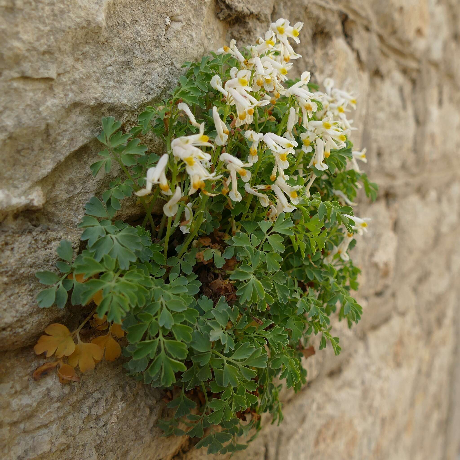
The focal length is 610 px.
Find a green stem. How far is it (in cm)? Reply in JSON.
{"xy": [134, 186], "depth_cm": 20.4}
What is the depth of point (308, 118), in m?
0.222
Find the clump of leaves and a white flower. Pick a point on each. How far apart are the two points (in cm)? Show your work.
Clump of leaves: pixel (217, 245), depth ≈ 21.7 cm
White flower: pixel (233, 170), depth ≈ 20.0 cm
Gap across the image ≈ 2.6 cm
Depth gap = 21.7 − 20.0 = 1.7 cm
Straight-line distance = √(gap across the image² + depth gap²) = √(2.6² + 1.7²) = 3.1 cm
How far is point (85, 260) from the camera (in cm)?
18.6
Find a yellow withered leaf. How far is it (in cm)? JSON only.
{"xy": [55, 341], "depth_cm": 19.7}
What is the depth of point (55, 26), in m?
0.191
